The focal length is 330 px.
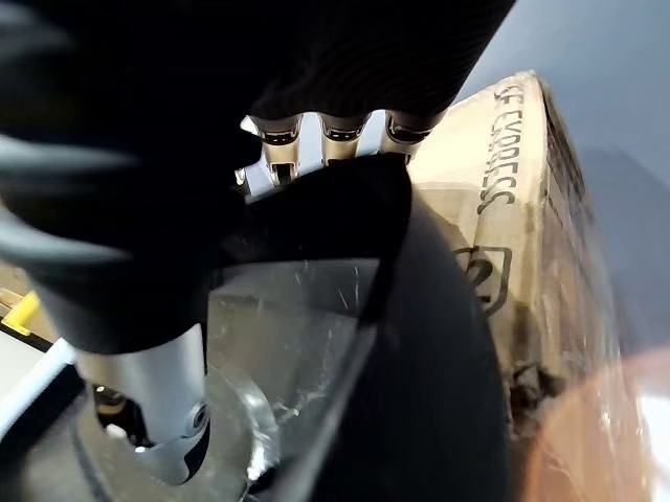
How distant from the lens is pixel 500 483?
9.8cm

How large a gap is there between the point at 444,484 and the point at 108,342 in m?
0.091

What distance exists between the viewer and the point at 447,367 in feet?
0.323

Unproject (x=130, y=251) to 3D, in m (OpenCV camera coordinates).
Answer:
(-0.036, -0.003, 0.062)

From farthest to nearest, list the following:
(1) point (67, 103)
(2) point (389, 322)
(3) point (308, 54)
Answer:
(2) point (389, 322)
(3) point (308, 54)
(1) point (67, 103)

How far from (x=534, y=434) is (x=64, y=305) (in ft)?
0.508

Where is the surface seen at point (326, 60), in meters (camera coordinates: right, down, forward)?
(0.002, -0.048, 0.077)

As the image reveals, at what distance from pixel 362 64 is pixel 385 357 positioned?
74 mm

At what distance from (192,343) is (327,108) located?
0.248 feet

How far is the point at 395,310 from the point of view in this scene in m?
0.094

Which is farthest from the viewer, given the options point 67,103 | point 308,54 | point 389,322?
point 389,322

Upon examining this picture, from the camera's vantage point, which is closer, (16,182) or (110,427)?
(16,182)

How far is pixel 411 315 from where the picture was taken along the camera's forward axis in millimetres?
98

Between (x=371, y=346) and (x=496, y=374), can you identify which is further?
(x=496, y=374)

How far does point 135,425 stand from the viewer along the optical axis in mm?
96

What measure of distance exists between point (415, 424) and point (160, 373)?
0.068 meters

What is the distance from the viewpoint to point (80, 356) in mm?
79

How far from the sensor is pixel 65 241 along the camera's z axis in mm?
59

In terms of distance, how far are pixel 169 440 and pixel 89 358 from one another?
0.042m

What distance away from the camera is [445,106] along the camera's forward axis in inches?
4.00

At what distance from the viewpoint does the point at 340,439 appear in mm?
79

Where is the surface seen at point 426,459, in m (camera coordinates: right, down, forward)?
(0.027, 0.049, 0.085)
